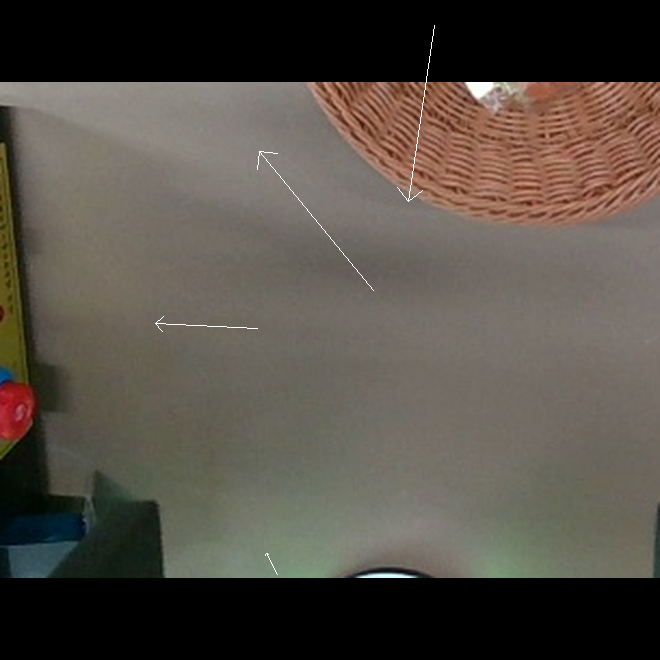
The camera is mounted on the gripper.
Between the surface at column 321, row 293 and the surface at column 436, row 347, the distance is 9.4 centimetres.
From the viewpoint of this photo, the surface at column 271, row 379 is 67.1 centimetres away.
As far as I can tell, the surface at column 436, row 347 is 62.7 centimetres from the camera.
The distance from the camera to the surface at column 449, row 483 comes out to 68.3 centimetres.
